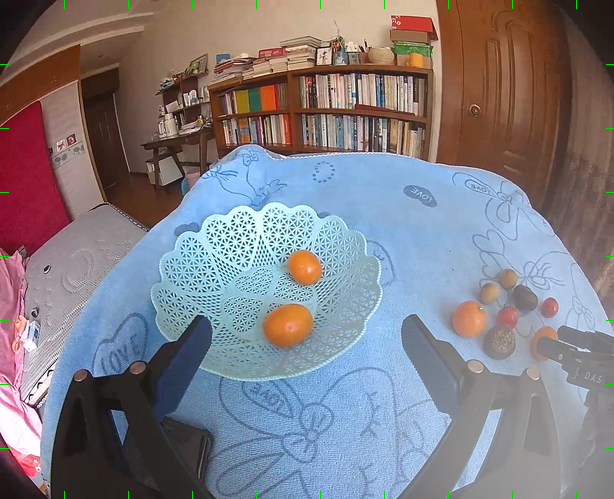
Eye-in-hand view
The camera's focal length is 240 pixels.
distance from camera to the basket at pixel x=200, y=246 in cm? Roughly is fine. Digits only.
26
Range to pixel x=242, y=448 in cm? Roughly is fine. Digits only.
13
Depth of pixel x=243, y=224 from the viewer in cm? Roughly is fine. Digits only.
29
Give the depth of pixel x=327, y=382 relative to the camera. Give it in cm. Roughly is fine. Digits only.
18
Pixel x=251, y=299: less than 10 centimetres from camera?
no
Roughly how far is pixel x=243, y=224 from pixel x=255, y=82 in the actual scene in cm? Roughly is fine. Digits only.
157
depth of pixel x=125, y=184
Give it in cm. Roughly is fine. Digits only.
330
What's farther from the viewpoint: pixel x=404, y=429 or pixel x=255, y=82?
pixel x=255, y=82
